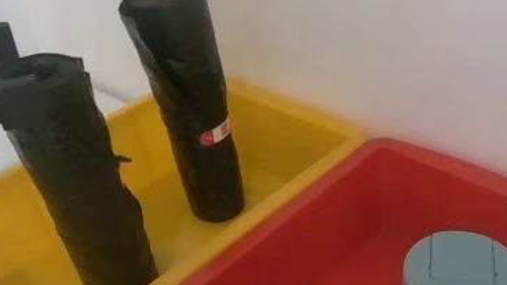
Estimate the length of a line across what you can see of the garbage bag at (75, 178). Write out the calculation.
Physical size: about 4.3 cm
Edges: (41, 196), (117, 157)
Size in pixels = sqrt((117 - 41)^2 + (196 - 157)^2) = 85 px
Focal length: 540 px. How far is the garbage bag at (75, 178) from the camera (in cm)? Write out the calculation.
Distance = focal length * physical size / size in pixels = 540 * 4.3 / 85 = 27.3 cm
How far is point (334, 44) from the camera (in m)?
0.347
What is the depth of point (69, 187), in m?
0.268
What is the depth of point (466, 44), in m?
0.286
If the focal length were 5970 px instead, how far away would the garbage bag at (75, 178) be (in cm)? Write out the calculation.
Distance = focal length * physical size / size in pixels = 5970 * 4.3 / 85 = 302.0 cm
